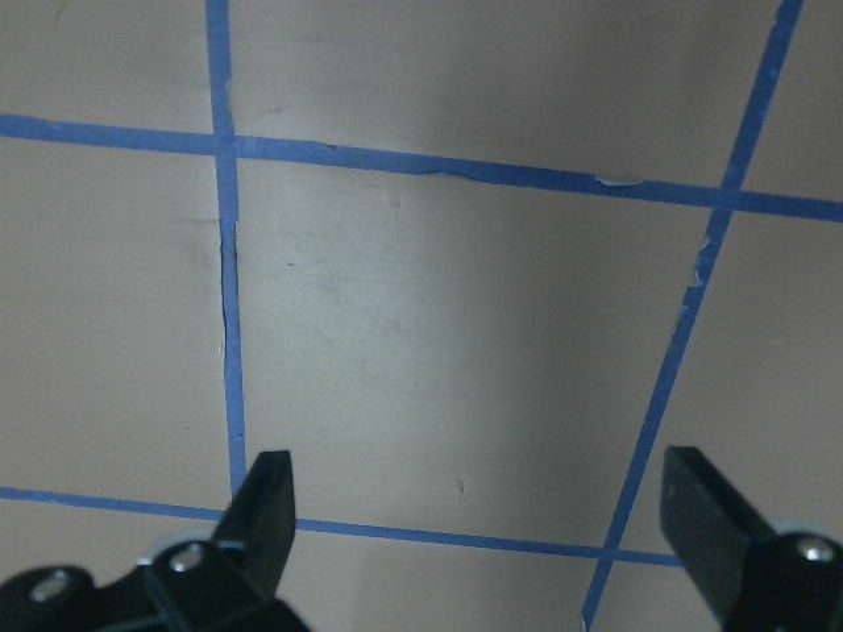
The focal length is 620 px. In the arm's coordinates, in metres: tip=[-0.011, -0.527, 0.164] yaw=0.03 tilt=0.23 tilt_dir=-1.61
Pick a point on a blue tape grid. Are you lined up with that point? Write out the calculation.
Blue tape grid: pixel (780, 38)
Where the gripper would land: (466, 250)
Gap right in the image ~ 0.134 m
Gap up in the image ~ 0.094 m
Image right, in the arm's axes = (cos(yaw), sin(yaw)) = (cos(0.03), sin(0.03)) = (1.000, 0.030)
Image up, in the arm's axes = (-sin(yaw), cos(yaw)) = (-0.030, 1.000)
Move = gap right * image right + gap up * image up = 0.134 * (1.000, 0.030) + 0.094 * (-0.030, 1.000) = (0.131, 0.098) m
Target = tip + move = (-0.011, -0.527) + (0.131, 0.098) = (0.120, -0.429) m
Distance to move = sqrt(0.131**2 + 0.098**2) = 0.164 m
Lined up (within 0.02 m)? 0.164 >= 0.02, so no
